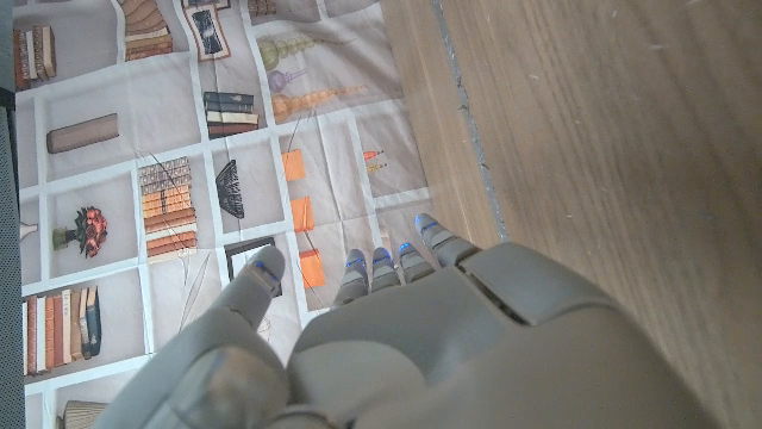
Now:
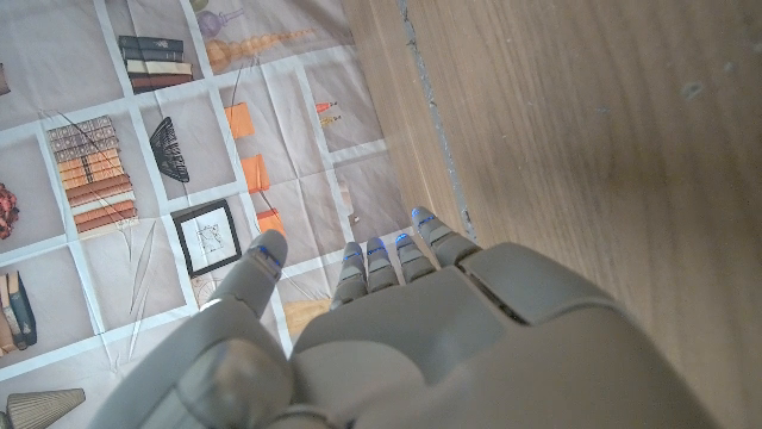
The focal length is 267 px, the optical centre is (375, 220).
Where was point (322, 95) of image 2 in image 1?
[369, 144]
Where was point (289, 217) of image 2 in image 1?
[329, 258]
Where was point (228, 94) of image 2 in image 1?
[285, 141]
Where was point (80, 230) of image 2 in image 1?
[149, 255]
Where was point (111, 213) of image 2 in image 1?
[175, 242]
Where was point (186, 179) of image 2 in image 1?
[241, 215]
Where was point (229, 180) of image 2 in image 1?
[278, 219]
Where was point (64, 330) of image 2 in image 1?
[122, 345]
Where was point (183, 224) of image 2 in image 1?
[234, 257]
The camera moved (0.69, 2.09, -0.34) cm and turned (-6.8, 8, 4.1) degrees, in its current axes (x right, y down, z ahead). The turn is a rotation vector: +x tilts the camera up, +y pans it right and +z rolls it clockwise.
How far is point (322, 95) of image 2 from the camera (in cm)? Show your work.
In image 1: (369, 144)
Lens distortion: small, but non-square pixels can throw off triangulation
Depth ≈ 51.1 cm
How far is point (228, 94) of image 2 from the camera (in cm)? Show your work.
In image 1: (285, 141)
Lens distortion: small, but non-square pixels can throw off triangulation
Depth ≈ 49.2 cm
